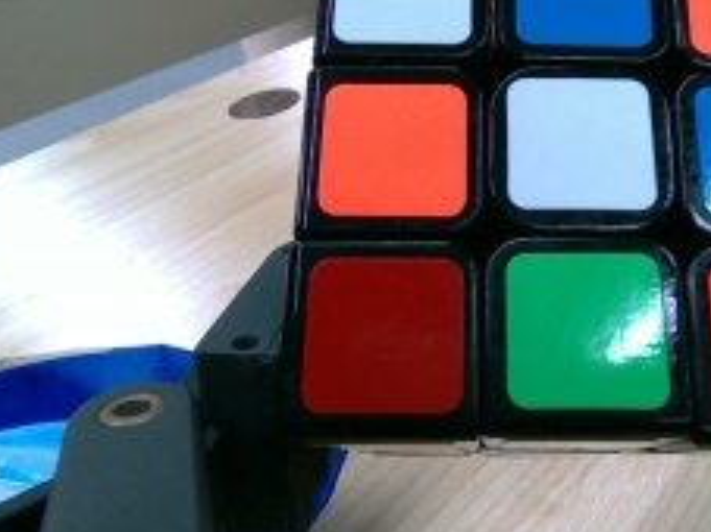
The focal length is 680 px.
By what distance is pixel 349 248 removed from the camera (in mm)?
77

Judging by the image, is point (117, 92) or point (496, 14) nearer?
point (496, 14)

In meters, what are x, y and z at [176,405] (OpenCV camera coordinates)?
(-0.018, 0.015, 0.076)

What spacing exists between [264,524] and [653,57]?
71 millimetres

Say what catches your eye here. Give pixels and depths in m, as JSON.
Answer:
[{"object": "scrambled multicoloured puzzle cube", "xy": [581, 167], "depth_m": 0.074}]

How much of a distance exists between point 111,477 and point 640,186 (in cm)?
6.1

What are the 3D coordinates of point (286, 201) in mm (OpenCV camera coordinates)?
(-34, -33, 361)

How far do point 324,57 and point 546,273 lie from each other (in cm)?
3.6

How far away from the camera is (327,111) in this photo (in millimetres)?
81

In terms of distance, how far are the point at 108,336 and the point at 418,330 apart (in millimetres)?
248

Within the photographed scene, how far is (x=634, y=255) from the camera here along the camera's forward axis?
7.1cm

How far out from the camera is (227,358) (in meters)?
0.075

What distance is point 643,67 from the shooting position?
76mm

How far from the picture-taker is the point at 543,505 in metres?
0.186

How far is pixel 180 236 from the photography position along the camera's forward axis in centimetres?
35.3

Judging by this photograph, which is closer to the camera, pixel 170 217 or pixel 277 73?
pixel 170 217

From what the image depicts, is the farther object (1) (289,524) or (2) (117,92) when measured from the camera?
(2) (117,92)

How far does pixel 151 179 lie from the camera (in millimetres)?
413
